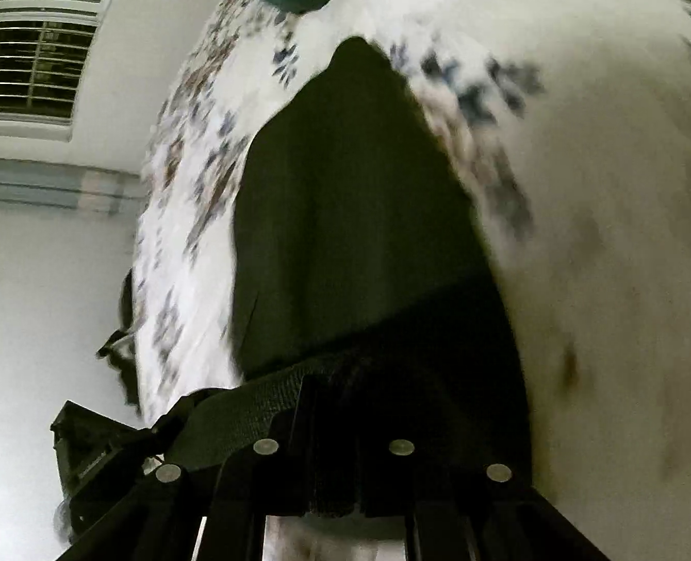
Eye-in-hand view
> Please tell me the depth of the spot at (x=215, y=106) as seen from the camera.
The camera is 54.2 centimetres from the spot at (x=215, y=106).
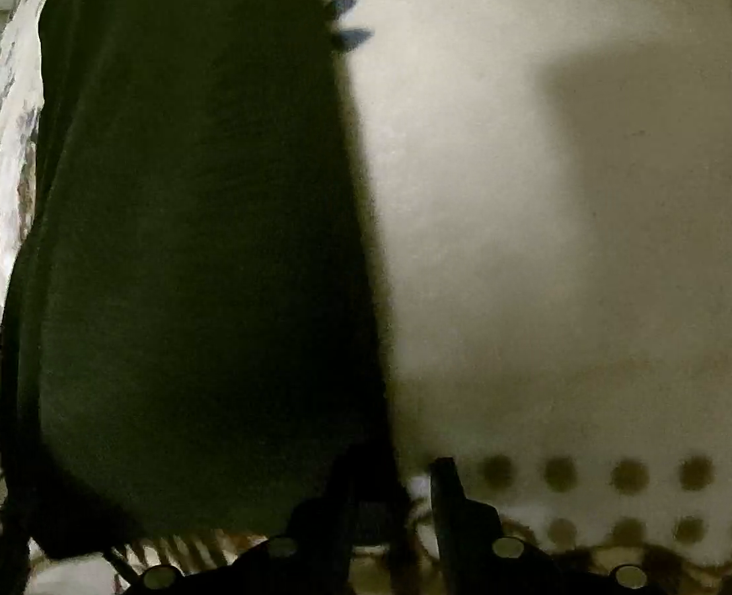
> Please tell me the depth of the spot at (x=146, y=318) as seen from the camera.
The camera is 10.8 centimetres from the spot at (x=146, y=318).
